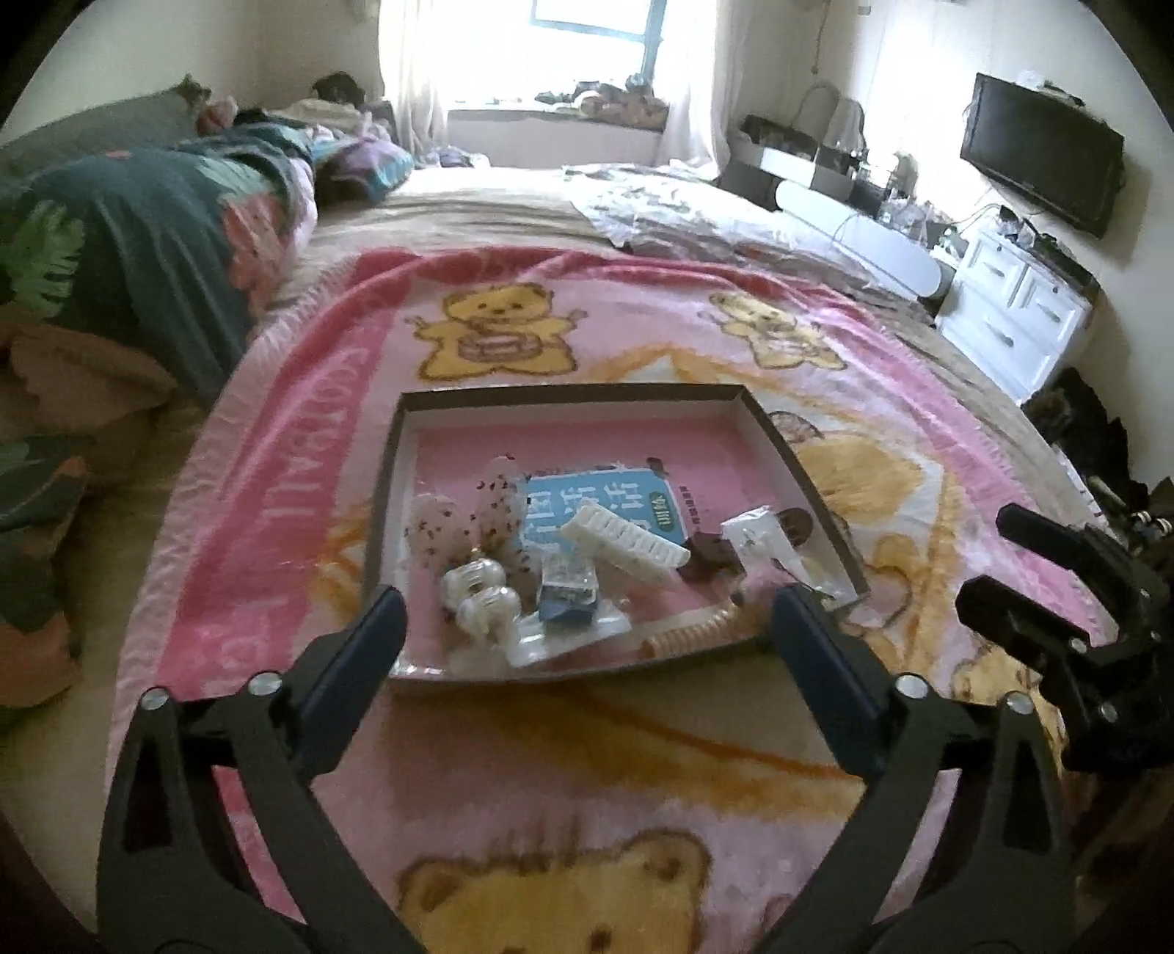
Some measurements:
Prompt: Which object has the greater depth, the white comb at x=624, y=539 or the pink blanket at x=293, y=456?
Response: the pink blanket

Prompt: What would a ruler say the white comb at x=624, y=539 is, lengthwise in inches?
Response: about 2.7 inches

Prompt: What distance is there between the white comb at x=624, y=539 and the shallow dark-rimmed box at x=579, y=394 in inches?
Response: about 6.1 inches

Prompt: checking depth order, the shallow dark-rimmed box at x=579, y=394 or the earring card at x=759, y=539 nearer the camera?
Response: the earring card

